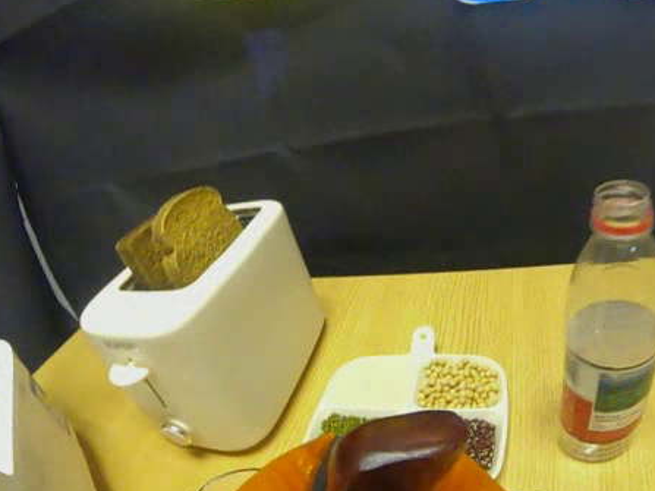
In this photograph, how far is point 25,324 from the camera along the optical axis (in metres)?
0.819

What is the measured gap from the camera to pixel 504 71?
0.537 meters

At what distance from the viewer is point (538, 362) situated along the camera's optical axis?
15.59 inches

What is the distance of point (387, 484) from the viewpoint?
8.8 centimetres

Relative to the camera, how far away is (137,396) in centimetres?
36.9

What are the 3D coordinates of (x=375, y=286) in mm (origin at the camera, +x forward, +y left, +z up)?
(604, -62, -60)

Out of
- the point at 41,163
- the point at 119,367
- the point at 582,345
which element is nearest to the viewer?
the point at 582,345

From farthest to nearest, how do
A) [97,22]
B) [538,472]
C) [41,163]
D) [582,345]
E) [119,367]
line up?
[41,163] > [97,22] > [119,367] > [538,472] > [582,345]

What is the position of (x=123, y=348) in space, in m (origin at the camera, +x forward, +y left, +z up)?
(0.335, 0.158, -0.090)

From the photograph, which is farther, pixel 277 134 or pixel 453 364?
pixel 277 134

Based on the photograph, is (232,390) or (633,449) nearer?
(633,449)

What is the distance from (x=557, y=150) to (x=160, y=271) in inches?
20.07

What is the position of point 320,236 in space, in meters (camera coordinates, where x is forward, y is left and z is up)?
(0.729, 0.011, 0.015)

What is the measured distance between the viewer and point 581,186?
0.576 meters

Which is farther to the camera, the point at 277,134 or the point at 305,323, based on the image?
the point at 277,134

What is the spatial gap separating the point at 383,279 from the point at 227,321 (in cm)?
28.8

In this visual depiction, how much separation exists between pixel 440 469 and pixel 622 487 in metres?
0.278

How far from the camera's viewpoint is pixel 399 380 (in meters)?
0.416

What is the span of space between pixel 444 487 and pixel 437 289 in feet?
1.539

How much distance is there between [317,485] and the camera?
0.344ft

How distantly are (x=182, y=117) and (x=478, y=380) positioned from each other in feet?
1.914

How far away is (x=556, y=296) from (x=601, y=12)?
0.412m

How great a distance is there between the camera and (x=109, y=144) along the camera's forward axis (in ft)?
2.326
